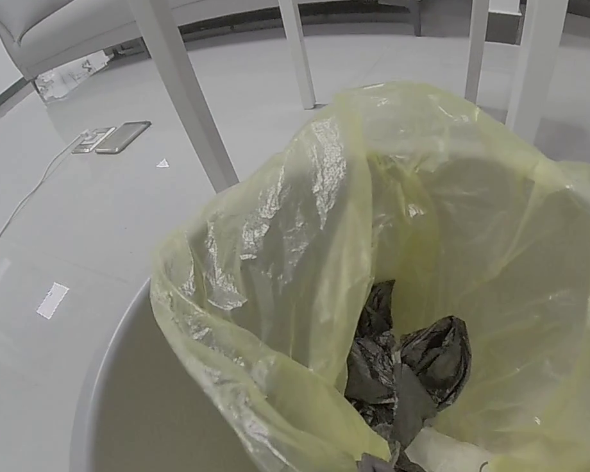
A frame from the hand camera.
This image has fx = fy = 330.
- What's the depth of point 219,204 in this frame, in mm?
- It's about 128 millimetres away.
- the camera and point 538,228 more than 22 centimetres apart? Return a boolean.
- false
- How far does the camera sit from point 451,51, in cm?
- About 81.9 centimetres from the camera.
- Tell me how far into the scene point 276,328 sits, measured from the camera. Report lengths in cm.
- The depth is 10.8 centimetres.
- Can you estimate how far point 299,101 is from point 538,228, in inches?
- Close to 28.1 inches.
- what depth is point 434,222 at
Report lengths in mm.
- 128 millimetres or so.
